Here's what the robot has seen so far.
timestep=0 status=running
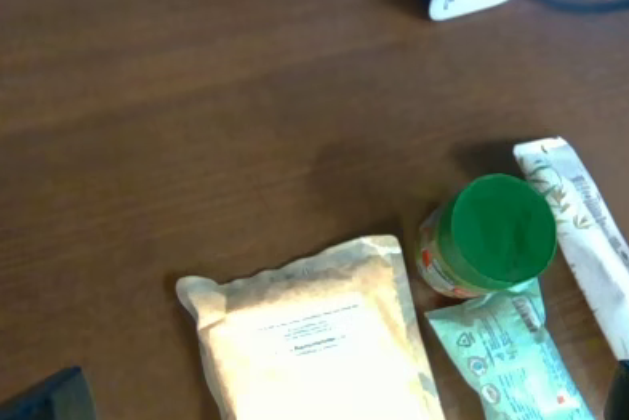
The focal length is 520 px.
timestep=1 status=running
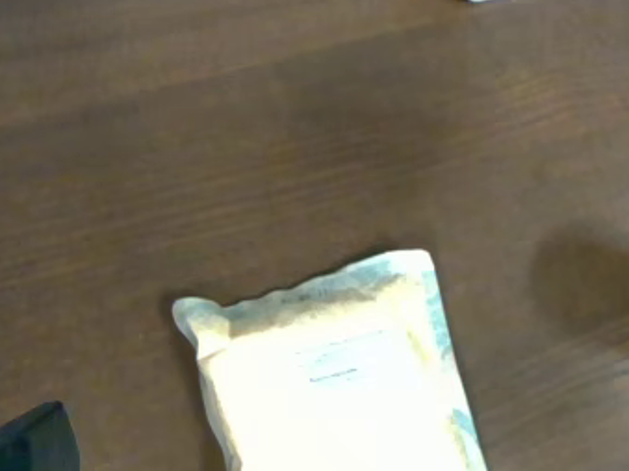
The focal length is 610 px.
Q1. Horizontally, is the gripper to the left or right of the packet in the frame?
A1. right

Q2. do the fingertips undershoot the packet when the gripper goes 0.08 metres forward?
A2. yes

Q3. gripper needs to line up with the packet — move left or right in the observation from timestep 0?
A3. left

